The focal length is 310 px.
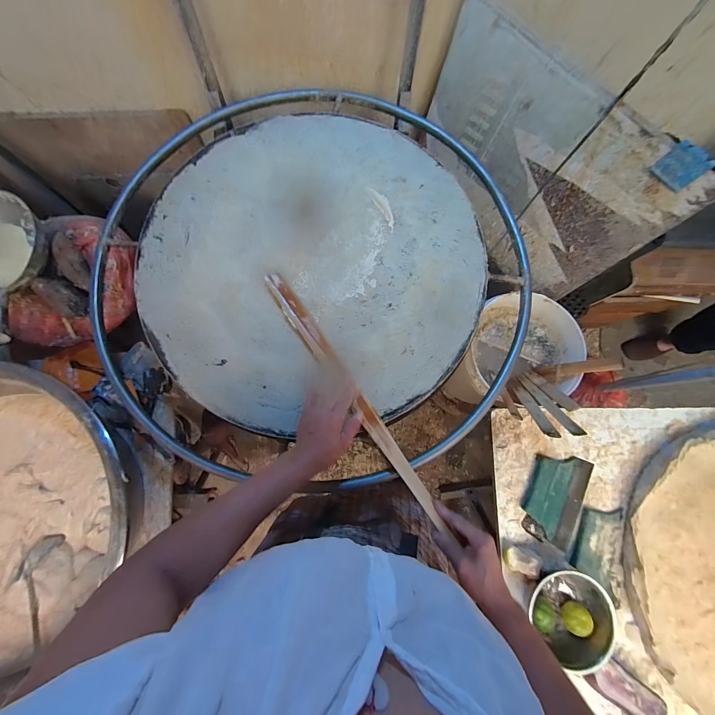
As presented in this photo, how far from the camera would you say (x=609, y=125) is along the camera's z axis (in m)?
0.573

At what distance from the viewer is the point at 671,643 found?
0.593 metres

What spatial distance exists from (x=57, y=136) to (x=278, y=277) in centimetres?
84.8

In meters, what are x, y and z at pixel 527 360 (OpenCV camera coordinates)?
(0.453, 0.008, 0.817)

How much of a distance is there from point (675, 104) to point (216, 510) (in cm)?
153.1

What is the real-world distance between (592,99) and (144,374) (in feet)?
3.550

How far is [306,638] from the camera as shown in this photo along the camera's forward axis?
21.3 cm

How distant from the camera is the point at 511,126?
2.263 ft

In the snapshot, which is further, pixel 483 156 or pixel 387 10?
pixel 483 156

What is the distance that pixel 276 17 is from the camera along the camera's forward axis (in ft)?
2.081

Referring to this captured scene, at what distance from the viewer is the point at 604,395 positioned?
132.5cm

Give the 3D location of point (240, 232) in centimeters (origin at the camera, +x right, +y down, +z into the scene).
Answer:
(-22.1, -23.5, 57.6)

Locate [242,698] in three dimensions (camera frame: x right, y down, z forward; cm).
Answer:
(-6.6, 19.6, 17.6)

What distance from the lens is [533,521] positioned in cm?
66.2

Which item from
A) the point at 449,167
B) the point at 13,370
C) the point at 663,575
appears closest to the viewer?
the point at 13,370

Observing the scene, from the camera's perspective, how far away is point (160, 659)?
0.193 meters

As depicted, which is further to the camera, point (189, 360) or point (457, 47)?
point (457, 47)

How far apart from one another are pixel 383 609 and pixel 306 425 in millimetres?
263

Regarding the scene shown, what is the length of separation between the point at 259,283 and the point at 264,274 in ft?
0.063

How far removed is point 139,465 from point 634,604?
1103mm

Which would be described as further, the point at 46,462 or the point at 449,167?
the point at 449,167

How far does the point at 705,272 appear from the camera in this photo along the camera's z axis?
3.153 ft

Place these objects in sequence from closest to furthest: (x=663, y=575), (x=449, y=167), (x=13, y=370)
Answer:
(x=13, y=370), (x=663, y=575), (x=449, y=167)
